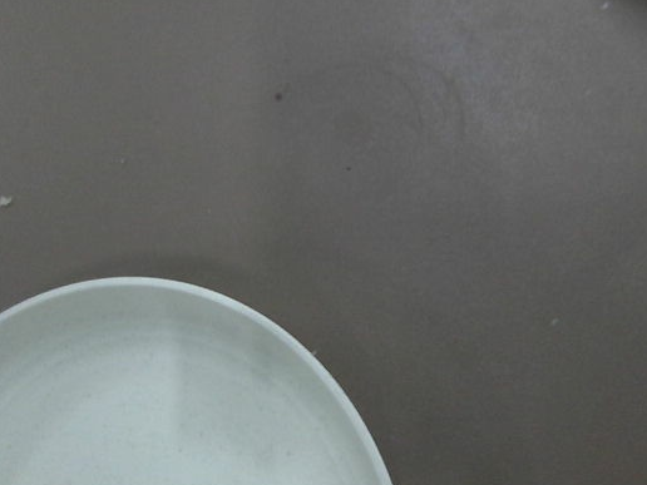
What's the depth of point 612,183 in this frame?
Approx. 204 millimeters.
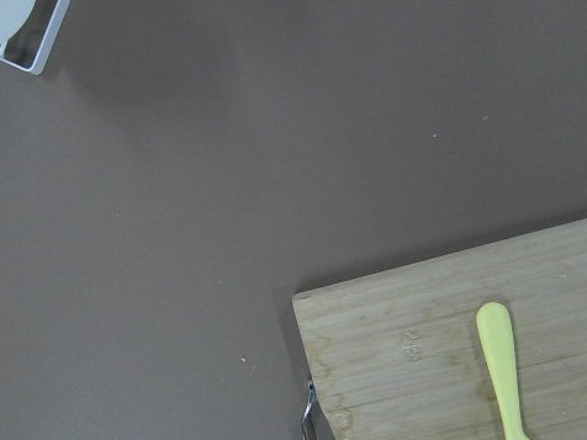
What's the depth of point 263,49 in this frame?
Approx. 399 millimeters.
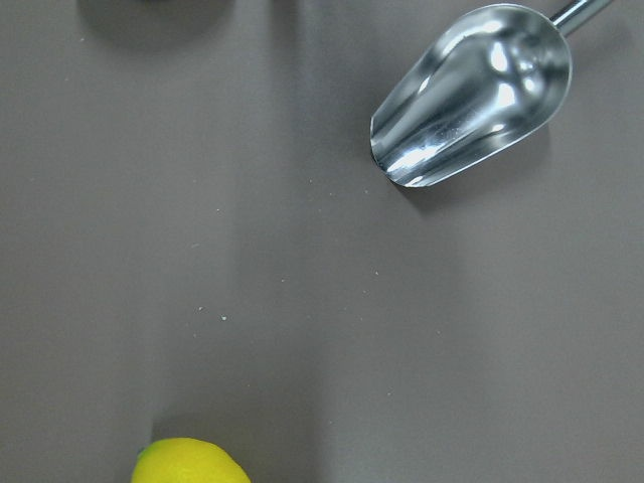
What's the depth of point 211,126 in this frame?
Approx. 368 millimeters.
